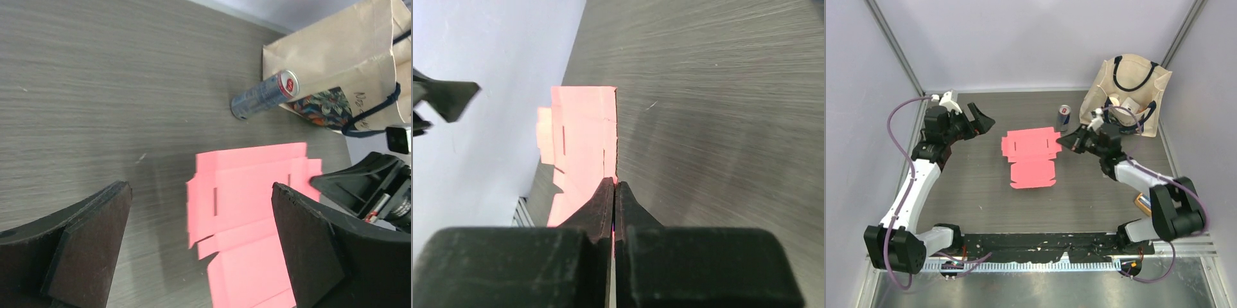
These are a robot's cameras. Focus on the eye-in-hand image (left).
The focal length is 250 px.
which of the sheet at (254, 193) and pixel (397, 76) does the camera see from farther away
pixel (397, 76)
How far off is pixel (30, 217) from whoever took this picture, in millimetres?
301 millimetres
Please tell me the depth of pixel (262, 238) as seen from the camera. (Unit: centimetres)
32.9 centimetres
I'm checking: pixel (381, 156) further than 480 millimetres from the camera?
nope
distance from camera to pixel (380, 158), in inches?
14.4 inches
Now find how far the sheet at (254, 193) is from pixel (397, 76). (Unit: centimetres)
57.1 centimetres
